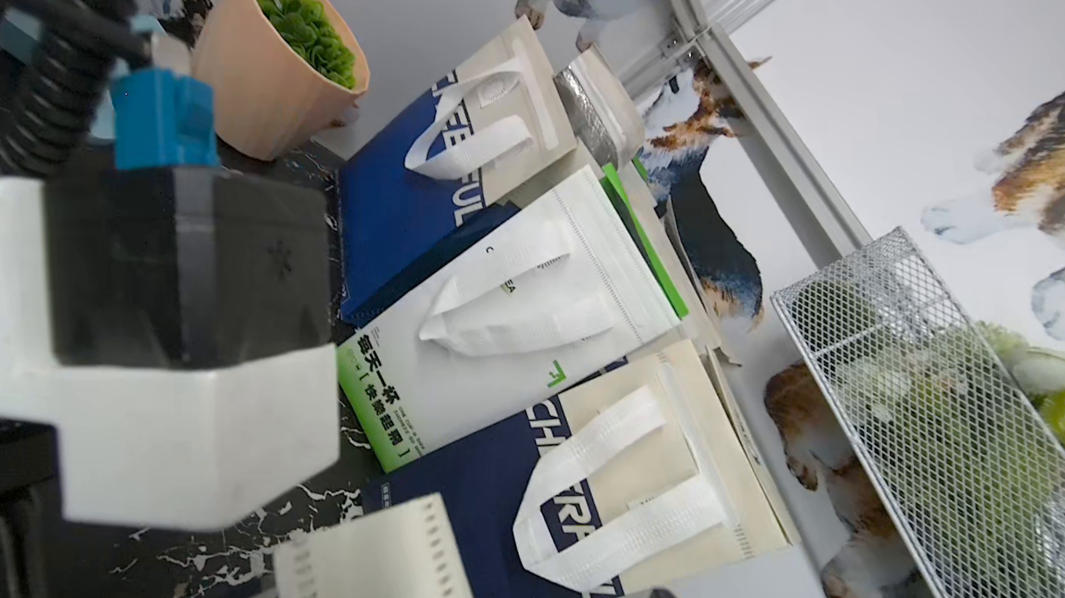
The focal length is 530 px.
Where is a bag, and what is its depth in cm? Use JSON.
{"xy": [550, 298], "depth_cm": 37.2}
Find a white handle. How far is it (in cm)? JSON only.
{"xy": [686, 511], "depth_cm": 29.2}
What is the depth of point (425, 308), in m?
0.401
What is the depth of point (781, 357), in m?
0.573
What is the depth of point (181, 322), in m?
0.068
